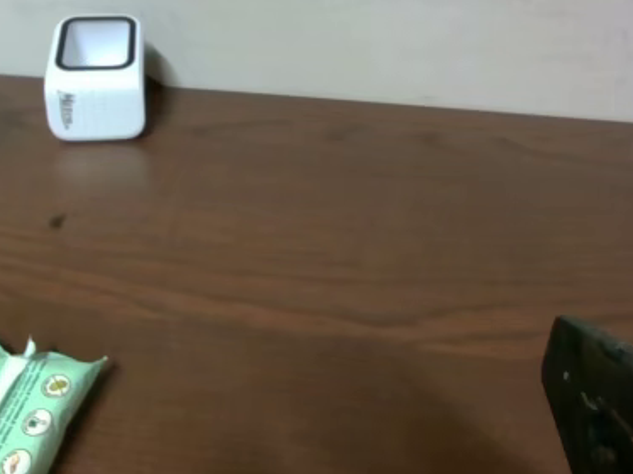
Q: Towing the scanner and the mint packet @ [34, 402] away from the lens together, is the mint packet @ [34, 402] the trailing one?
A: yes
Q: Which way, right or left, should the scanner be pushed, as seen from the camera, to bring it to the middle of the picture?
A: right
Q: A robot reported the scanner as the less distant object compared with the mint packet @ [34, 402]. Was that report accurate?
A: no
Q: Trimming the picture strip by strip from its bottom, does the scanner survive longer than the mint packet @ [34, 402]?
A: yes
Q: Suppose the picture is shown in a mirror. Does the mint packet @ [34, 402] then appear on the left?
A: no
